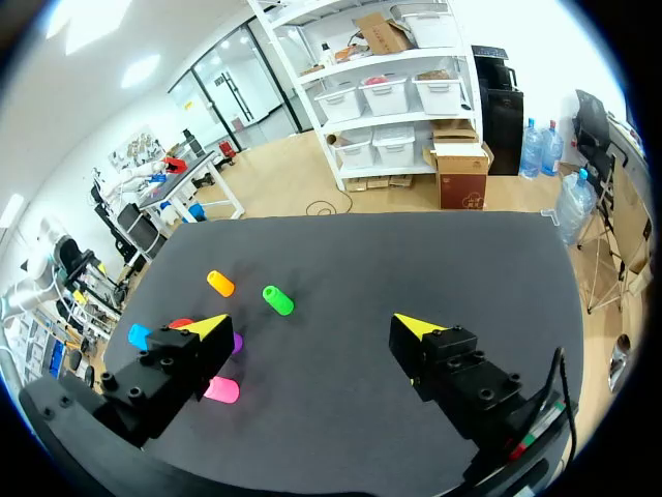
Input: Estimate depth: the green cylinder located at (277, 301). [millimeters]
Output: 311 millimeters
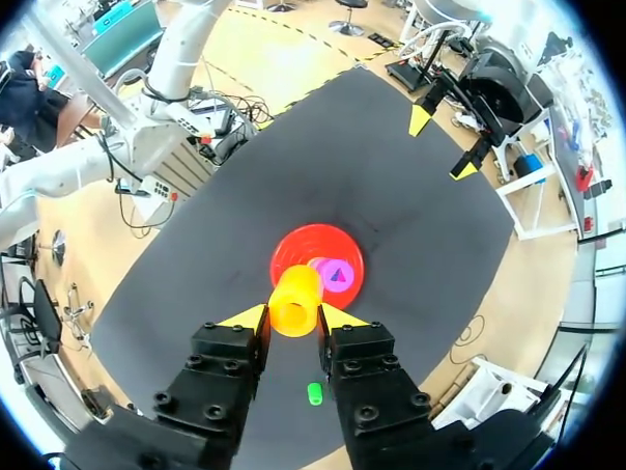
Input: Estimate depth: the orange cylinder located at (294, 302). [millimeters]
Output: 107 millimeters
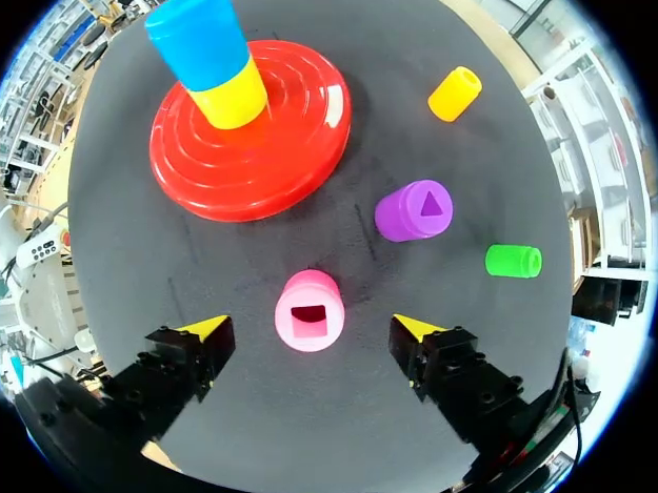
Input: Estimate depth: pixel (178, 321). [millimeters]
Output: 153 millimeters
